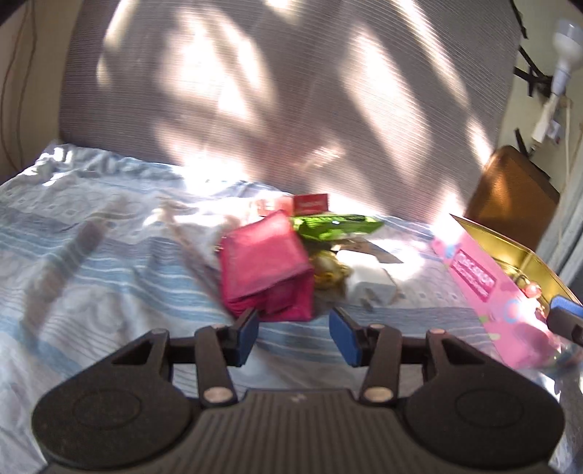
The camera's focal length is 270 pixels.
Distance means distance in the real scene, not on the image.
Prompt: What is the distance between the point at (407, 47) and the point at (345, 283), measured point to point?
Response: Best guess: 0.367 meters.

Prompt: Can you see whether the point at (135, 294) or the point at (270, 95) is farther from the camera?
Response: The point at (270, 95), it's more distant.

Prompt: Please tell me the depth of the point at (387, 296) as seen from the camera.
Response: Looks like 0.258 meters.

Prompt: The point at (407, 47) vs the point at (484, 127): is the first one farther from the camera?
Response: no

